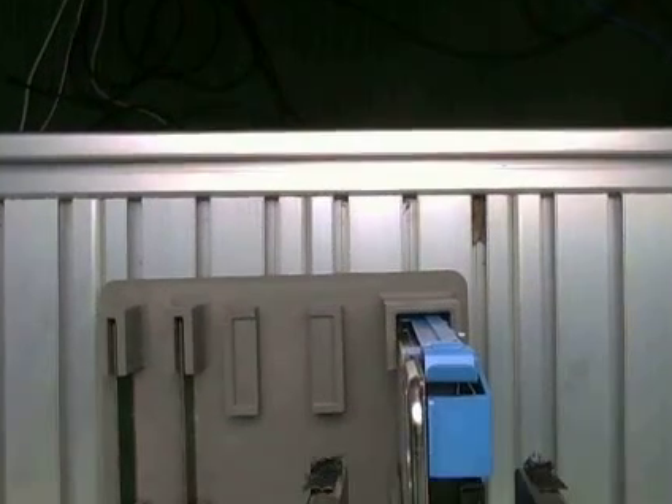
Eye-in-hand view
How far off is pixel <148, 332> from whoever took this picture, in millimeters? 357 mm
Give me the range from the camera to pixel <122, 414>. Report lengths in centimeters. 35.5 cm
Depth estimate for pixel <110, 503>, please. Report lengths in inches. 13.9 in
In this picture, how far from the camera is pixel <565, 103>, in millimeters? 1130 mm
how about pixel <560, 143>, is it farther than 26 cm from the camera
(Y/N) Y
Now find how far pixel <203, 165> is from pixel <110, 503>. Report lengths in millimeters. 193 mm
